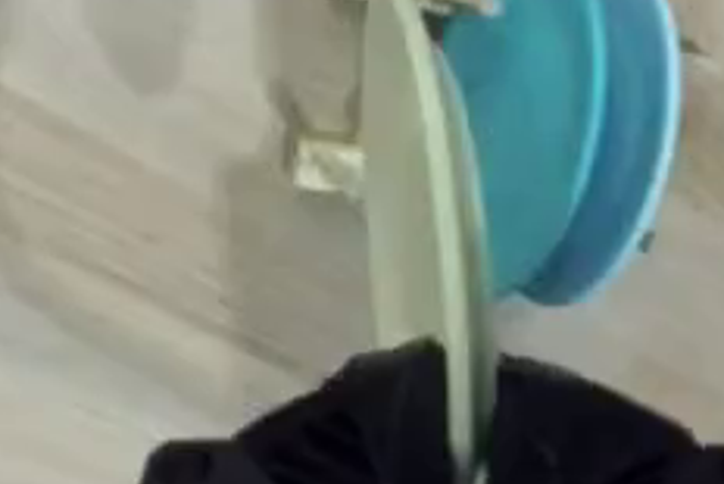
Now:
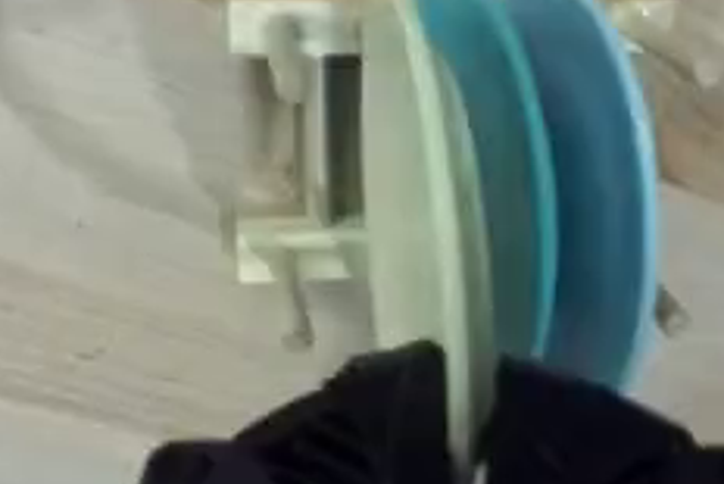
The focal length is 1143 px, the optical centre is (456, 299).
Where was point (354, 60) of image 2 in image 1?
[422, 17]
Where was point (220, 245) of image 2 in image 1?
[280, 158]
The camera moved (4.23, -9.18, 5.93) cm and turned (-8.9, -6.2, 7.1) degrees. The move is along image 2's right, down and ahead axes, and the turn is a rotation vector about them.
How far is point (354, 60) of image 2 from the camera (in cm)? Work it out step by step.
Same point in image 1: (422, 17)
Lens distortion: small
Corrected for the turn = (422, 17) rotated by (8.9, 6.2, -7.1) degrees = (499, -182)
Disparity in y = -182 - 60 = -242 px
Pixels from centre = -182 - 299 = -481 px
Depth = (focal length · move down - pixels from centre · move ahead) / disparity = (1143 · (-9.18) - (-481) · 5.93) / (-242) = (-10492.74 - (-2852.33)) / (-242) = -7640.41 / (-242) = 31.6 cm
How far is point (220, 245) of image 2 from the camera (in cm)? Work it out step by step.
Same point in image 1: (280, 158)
Lens distortion: small
Corrected for the turn = (280, 158) rotated by (8.9, 6.2, -7.1) degrees = (374, -8)
Disparity in y = -8 - 245 = -253 px
Pixels from centre = -8 - 299 = -307 px
Depth = (focal length · move down - pixels from centre · move ahead) / disparity = (1143 · (-9.18) - (-307) · 5.93) / (-253) = (-10492.74 - (-1820.51)) / (-253) = -8672.23 / (-253) = 34.3 cm
